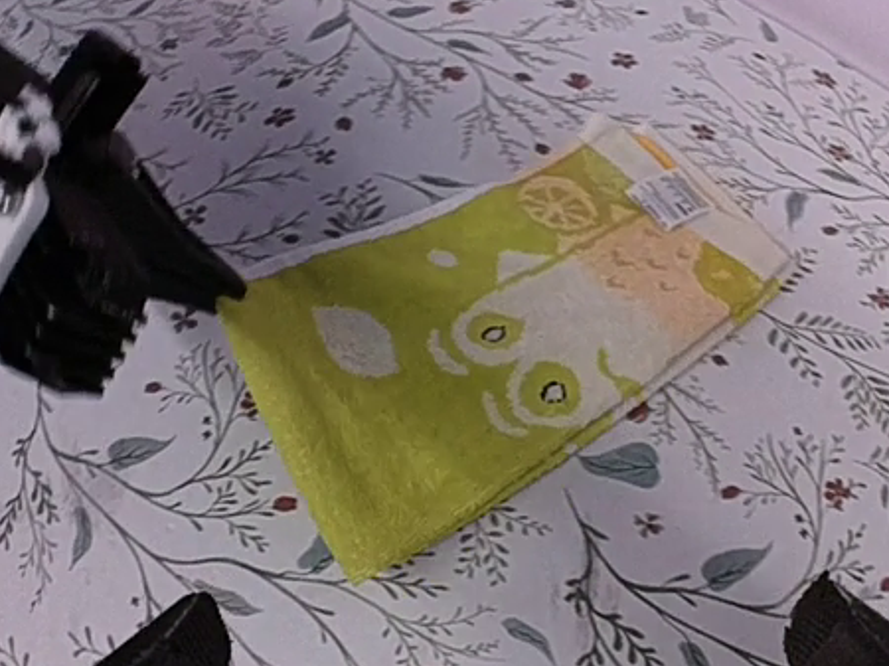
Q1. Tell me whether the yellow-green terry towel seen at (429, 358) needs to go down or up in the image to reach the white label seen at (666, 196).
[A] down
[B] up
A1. [B]

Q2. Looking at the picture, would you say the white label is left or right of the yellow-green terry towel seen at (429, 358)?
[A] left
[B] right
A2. [B]

